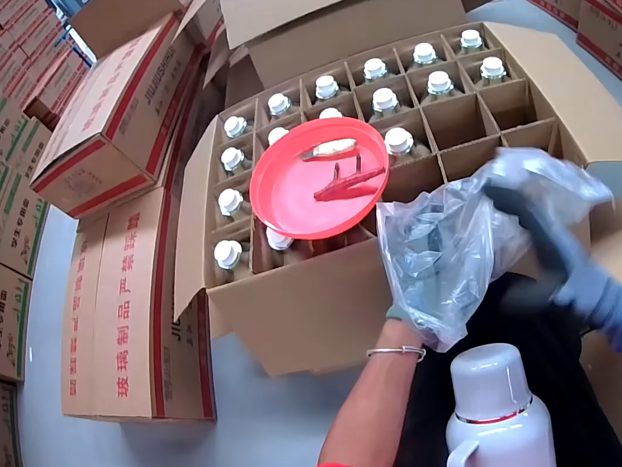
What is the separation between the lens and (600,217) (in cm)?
53.8

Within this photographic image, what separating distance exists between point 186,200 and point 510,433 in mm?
883

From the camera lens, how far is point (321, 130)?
0.646m

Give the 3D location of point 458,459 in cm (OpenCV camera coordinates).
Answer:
(12.7, 21.7, 27.5)

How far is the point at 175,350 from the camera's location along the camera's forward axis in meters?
0.942

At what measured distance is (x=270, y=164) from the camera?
2.062 ft

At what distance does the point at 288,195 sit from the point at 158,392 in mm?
622

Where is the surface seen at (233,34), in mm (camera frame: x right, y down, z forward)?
(-242, -533, 873)

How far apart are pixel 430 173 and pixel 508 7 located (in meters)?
1.336

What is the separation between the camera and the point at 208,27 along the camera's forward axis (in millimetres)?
1392

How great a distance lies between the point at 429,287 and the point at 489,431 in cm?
17.3

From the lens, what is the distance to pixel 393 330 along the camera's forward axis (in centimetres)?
34.5

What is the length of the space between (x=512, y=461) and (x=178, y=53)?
1550 mm

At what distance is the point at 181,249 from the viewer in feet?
2.841

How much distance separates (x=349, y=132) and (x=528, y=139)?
0.316 meters

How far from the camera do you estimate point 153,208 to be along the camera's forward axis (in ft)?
3.448

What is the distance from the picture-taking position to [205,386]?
100.0cm

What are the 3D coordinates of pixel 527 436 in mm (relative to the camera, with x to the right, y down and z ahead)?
(213, 217, 285)
